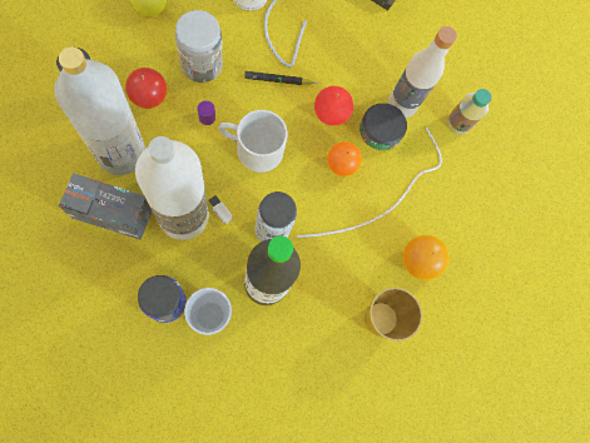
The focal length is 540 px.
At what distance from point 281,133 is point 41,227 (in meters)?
0.447

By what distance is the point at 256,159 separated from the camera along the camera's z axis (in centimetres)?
93.4

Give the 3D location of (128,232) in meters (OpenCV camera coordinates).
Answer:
(-0.278, 0.018, 0.896)

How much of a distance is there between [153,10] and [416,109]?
0.530 meters

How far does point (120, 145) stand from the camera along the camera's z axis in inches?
33.60

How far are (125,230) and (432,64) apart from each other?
576mm

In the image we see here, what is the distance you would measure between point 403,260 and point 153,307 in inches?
16.90

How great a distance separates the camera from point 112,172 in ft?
3.113

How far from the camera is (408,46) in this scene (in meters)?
1.096

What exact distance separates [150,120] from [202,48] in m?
0.172

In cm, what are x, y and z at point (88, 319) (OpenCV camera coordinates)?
(-34.4, 16.3, 89.2)

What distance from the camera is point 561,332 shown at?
0.977 m

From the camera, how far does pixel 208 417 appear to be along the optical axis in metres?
0.874

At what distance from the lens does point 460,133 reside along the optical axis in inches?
41.33

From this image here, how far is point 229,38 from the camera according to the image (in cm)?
105.7

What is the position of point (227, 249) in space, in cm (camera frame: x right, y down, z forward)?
(-11.9, 4.9, 94.8)

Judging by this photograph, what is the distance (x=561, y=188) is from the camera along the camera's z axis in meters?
1.052
